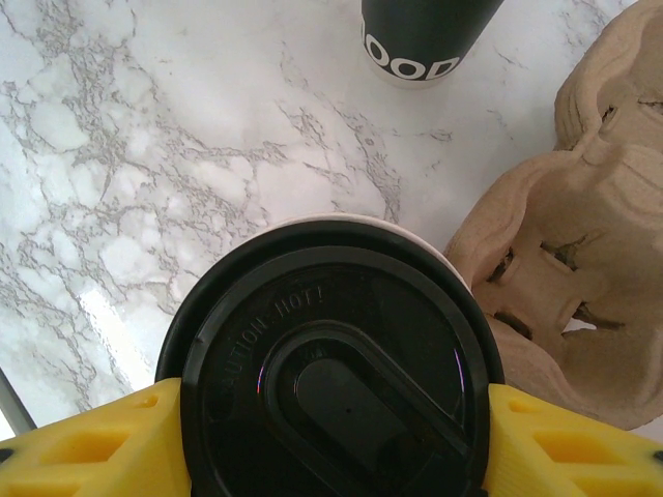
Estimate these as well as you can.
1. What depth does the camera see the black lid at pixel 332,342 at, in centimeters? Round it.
Around 9 centimeters.
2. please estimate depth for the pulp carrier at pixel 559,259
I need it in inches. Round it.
Around 8 inches.
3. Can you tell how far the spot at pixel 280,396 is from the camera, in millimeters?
Around 89 millimeters.
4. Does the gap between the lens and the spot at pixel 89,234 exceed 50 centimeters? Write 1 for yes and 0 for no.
0
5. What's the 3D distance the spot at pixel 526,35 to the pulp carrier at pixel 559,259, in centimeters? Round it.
Around 15 centimeters.
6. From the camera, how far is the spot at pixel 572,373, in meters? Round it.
Around 0.19 meters.
